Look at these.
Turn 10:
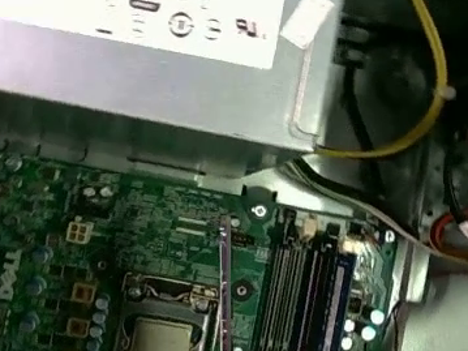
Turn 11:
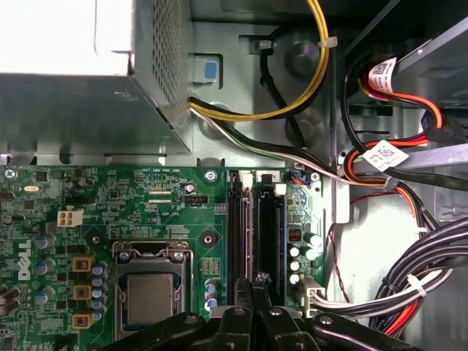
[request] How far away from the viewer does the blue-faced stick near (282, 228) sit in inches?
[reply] ~7.0 in
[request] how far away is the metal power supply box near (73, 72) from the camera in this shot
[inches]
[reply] ~2.3 in
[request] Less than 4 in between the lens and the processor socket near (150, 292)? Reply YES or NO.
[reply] NO
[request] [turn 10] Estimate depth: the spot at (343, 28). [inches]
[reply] ~11.9 in
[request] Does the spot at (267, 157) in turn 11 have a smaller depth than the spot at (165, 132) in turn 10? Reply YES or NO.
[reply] NO
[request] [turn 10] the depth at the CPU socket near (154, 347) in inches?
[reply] ~10.3 in
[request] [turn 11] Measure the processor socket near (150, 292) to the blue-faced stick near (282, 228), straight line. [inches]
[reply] ~3.8 in
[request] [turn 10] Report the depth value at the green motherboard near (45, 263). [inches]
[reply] ~10.3 in
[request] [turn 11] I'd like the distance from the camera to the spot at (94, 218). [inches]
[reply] ~7.6 in
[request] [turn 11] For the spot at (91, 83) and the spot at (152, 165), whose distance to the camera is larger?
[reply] the spot at (152, 165)
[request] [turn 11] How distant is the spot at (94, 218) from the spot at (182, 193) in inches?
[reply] ~2.4 in
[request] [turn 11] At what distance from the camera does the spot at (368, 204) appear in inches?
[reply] ~8.8 in
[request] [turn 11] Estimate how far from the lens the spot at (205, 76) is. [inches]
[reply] ~8.3 in
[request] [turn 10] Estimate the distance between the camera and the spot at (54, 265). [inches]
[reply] ~10.4 in
